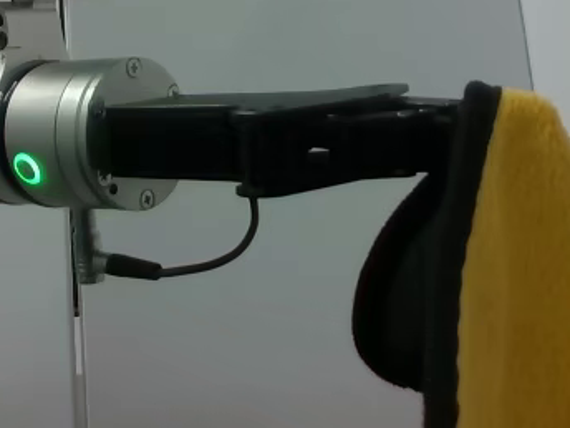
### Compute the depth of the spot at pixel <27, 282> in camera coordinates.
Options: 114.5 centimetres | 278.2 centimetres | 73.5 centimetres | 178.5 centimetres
73.5 centimetres

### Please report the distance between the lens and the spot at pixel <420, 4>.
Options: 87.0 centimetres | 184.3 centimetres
87.0 centimetres

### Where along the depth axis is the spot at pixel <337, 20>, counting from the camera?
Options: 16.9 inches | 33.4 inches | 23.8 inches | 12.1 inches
33.4 inches

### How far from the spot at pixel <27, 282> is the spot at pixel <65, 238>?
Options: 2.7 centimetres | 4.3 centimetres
4.3 centimetres

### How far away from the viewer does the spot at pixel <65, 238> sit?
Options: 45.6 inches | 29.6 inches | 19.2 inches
29.6 inches

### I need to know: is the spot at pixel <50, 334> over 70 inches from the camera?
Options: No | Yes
No

